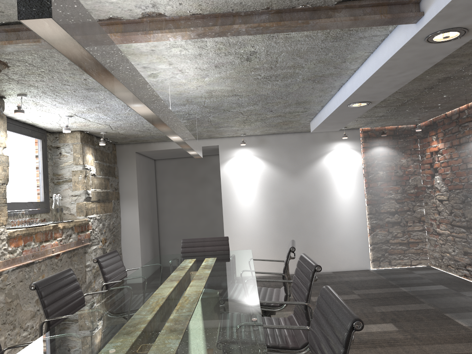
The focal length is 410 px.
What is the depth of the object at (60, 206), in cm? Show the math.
Edge pixels: (60, 194), (60, 222)
Real size ≈ 30.0 cm
Size in pixels = 222 - 194 = 28 px
Distance = focal length × real size / size in pixels = 410 × 30.0 / 28 = 439.3 cm
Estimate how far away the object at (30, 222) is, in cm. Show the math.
Edge pixels: (20, 222), (40, 220)
Real size ≈ 18.7 cm
Size in pixels = √((40 - 20)² + (222 - 220)²) = 20 px
Distance = focal length × real size / size in pixels = 410 × 18.7 / 20 = 383.4 cm
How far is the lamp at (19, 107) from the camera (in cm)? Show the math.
Edge pixels: (22, 93), (19, 114)
Real size ≈ 16.8 cm
Size in pixels = √((22 - 19)² + (114 - 93)²) = 21 px
Distance = focal length × real size / size in pixels = 410 × 16.8 / 21 = 328.0 cm
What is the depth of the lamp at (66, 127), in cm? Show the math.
Edge pixels: (68, 115), (66, 133)
Real size ≈ 18.2 cm
Size in pixels = √((68 - 66)² + (133 - 115)²) = 18 px
Distance = focal length × real size / size in pixels = 410 × 18.2 / 18 = 414.6 cm
